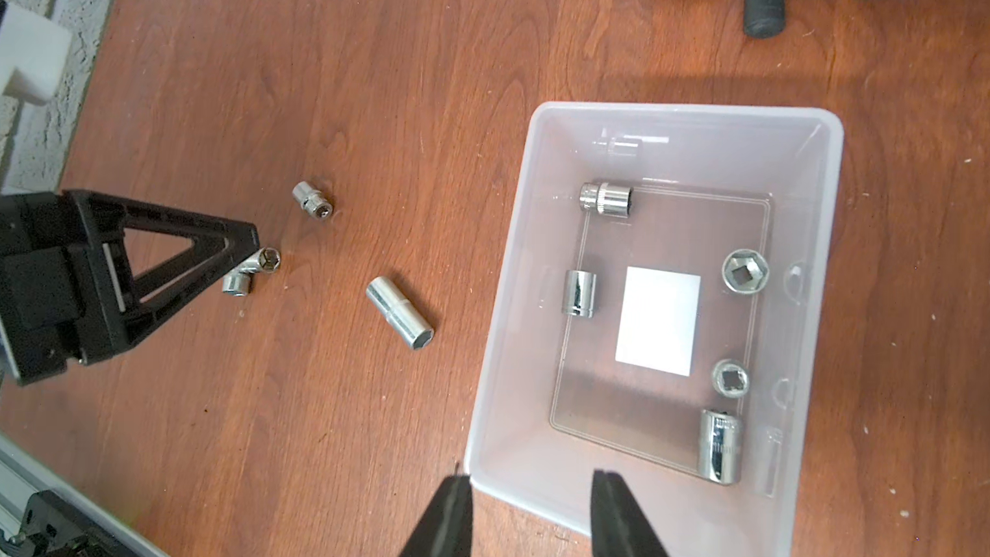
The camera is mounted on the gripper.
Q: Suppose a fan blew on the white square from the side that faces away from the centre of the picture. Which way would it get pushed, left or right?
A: Left
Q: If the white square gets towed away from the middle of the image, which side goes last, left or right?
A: Left
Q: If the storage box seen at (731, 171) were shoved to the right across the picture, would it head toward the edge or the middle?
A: The edge
